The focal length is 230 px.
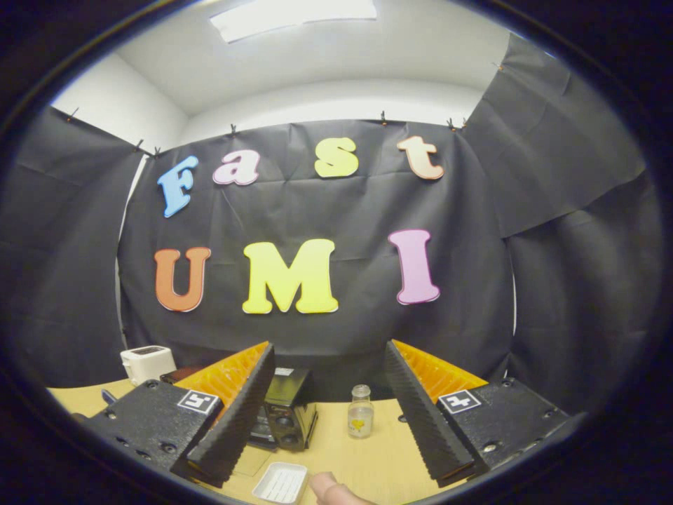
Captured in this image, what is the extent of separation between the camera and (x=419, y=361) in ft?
0.375

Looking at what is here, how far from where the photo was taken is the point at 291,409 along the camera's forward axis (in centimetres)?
31.5

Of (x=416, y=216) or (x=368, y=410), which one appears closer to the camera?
(x=368, y=410)

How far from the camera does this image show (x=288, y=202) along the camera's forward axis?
870 millimetres

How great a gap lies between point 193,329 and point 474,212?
127.0 centimetres

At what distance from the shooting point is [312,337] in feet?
2.390

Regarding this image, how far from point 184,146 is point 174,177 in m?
0.270

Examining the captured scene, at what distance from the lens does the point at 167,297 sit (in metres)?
0.736

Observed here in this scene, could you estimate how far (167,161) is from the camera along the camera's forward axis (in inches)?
35.36

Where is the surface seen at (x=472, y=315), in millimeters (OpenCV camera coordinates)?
(518, 265, 714)

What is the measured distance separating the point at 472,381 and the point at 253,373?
4.53 inches

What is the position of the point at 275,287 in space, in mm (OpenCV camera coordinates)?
(-217, 141, 781)

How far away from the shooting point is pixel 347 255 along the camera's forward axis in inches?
31.73

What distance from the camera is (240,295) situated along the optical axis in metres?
0.767

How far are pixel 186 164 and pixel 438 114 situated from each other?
5.548 ft

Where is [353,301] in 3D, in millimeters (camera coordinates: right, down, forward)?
(60, 189, 757)

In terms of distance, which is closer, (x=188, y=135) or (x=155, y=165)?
(x=155, y=165)

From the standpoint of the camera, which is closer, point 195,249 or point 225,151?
point 195,249

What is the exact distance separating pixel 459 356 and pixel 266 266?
32.87 inches

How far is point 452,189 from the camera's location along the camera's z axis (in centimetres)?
83.3

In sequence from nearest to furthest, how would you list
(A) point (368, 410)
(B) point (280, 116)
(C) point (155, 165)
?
(A) point (368, 410)
(C) point (155, 165)
(B) point (280, 116)

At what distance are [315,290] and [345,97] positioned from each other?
169.7 centimetres

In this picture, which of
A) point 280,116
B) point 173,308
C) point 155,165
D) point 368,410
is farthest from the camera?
point 280,116
